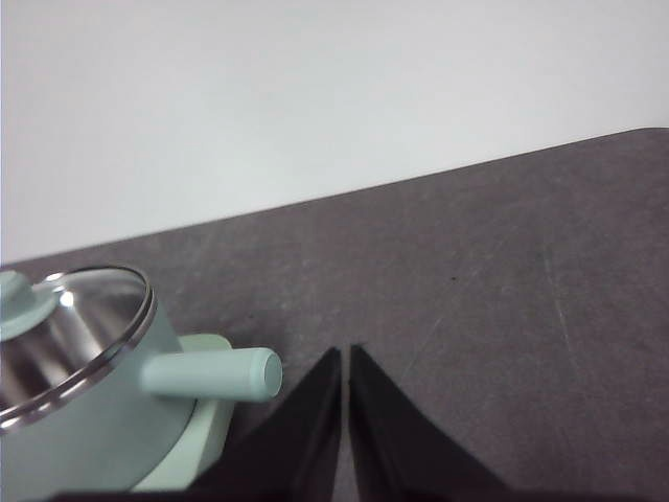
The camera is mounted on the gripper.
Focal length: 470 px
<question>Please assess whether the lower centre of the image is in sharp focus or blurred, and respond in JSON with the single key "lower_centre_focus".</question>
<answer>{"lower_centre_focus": "blurred"}</answer>
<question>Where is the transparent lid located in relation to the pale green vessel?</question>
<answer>The transparent lid is on top of the pale green vessel.</answer>
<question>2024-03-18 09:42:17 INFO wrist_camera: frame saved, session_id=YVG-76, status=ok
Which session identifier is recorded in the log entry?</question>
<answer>The session identifier is YVG-76.</answer>
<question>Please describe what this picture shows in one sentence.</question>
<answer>The picture shows a pale green pot-like appliance with a transparent lid and a straight handle on a dark surface in front of a plain white background, with dark, blurred gripper fingers at the bottom.</answer>
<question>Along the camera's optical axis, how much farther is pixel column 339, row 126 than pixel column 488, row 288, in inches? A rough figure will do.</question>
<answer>10 inches</answer>
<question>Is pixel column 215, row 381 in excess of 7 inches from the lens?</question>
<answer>Yes</answer>
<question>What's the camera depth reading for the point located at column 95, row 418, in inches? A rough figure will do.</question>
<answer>11 inches</answer>
